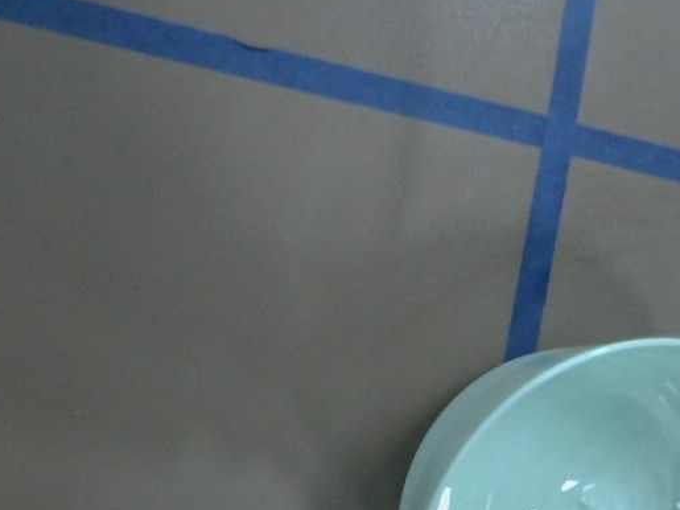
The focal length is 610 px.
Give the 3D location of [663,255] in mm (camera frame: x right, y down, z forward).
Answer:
(103, 0, 191)

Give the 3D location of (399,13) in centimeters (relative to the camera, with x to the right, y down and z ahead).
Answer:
(1.7, -7.0, 17.6)

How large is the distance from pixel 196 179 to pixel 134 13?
4.7 cm

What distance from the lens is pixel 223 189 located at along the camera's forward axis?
0.17 metres

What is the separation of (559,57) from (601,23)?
0.059 ft

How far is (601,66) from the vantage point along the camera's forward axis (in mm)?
186

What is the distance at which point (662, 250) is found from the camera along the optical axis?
191 millimetres

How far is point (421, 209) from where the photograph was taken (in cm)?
17.9

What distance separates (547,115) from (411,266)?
0.06 m

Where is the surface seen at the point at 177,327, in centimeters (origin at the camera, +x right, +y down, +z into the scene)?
(-4.4, 2.0, 17.0)

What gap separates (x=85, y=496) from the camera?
6.63 inches

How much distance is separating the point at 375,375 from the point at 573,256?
0.07m

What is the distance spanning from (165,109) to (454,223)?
8.8 centimetres

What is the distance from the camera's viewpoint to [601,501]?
0.616 feet

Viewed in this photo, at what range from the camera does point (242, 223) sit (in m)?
0.17

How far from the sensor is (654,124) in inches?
7.44

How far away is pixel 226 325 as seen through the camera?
17.2 centimetres

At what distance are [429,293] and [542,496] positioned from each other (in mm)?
71
